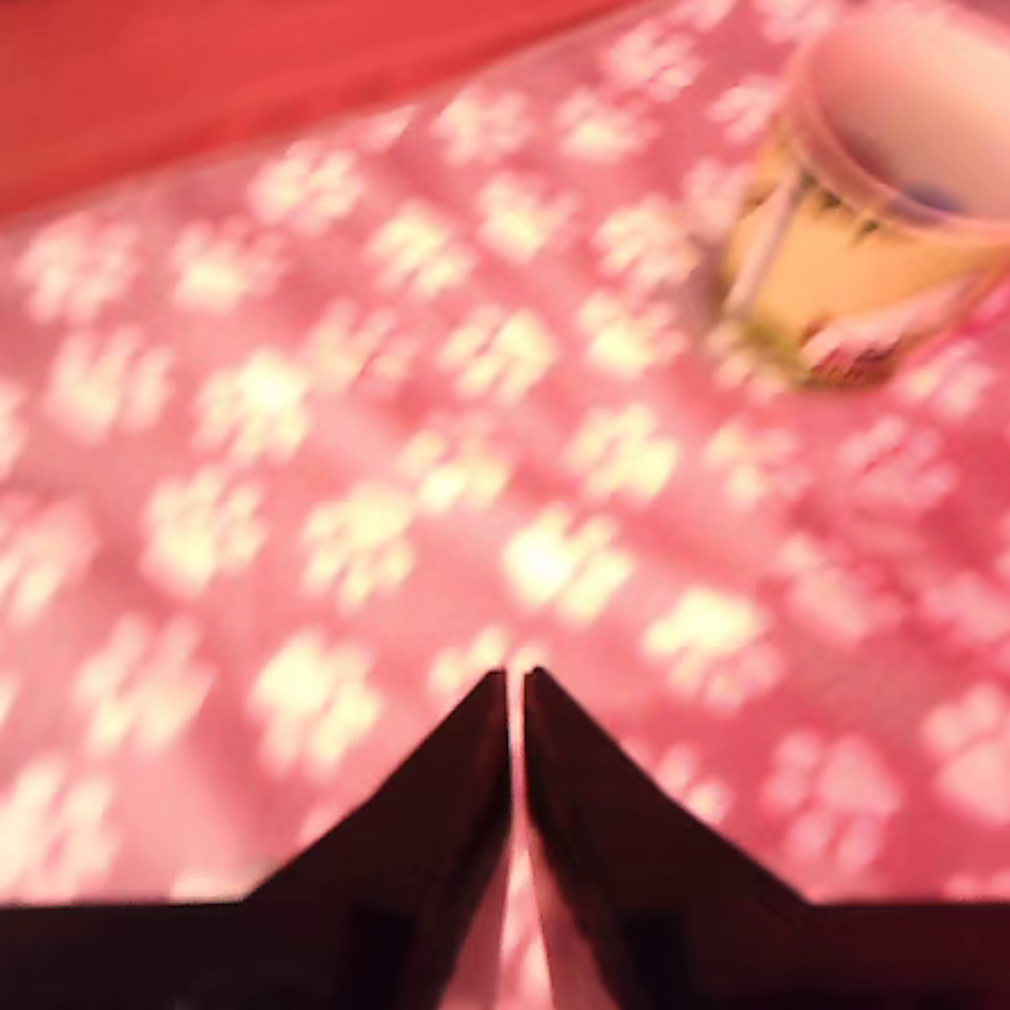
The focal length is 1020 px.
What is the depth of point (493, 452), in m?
0.29
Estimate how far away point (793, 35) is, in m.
0.40
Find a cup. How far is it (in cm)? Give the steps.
Position in the image: (852, 287)
Edge pixels: (787, 93), (988, 293)
Size in pixels = √((988 - 787)² + (293 - 93)²) = 284 px
True size ≈ 7.6 cm
Depth = focal length × true size / size in pixels = 1020 × 7.6 / 284 = 27.3 cm
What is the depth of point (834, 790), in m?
0.26
